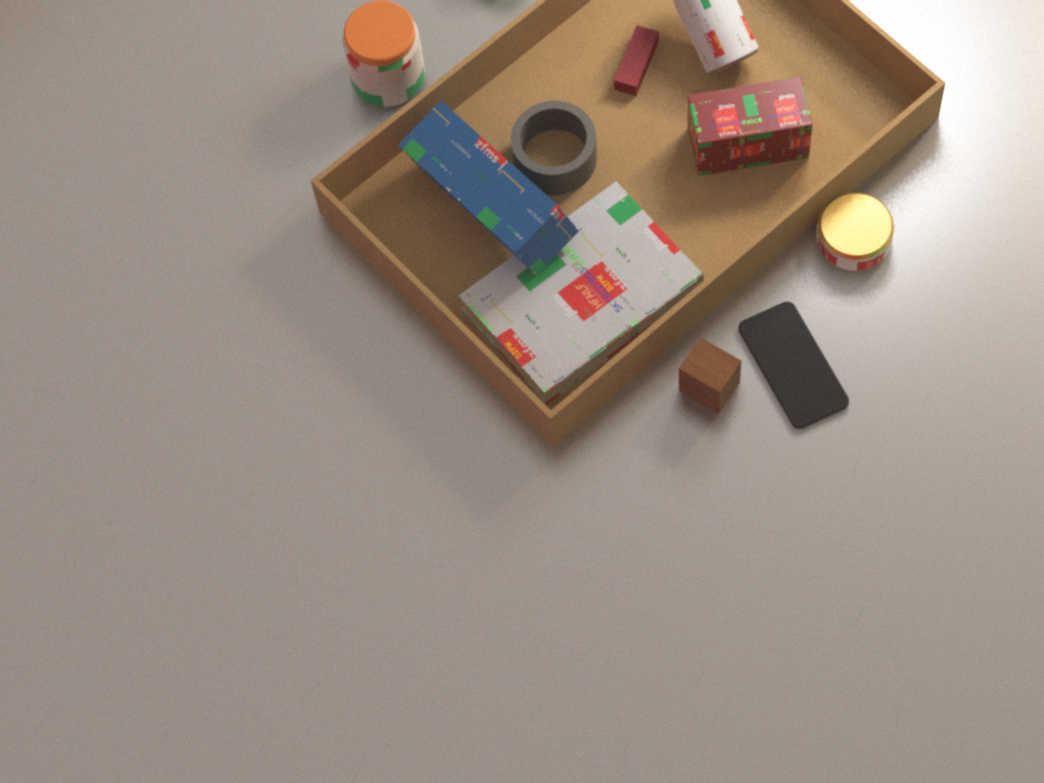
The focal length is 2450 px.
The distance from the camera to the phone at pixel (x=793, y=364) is 2.7 m.
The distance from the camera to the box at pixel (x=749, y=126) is 2.7 m.
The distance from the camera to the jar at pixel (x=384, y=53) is 2.8 m.
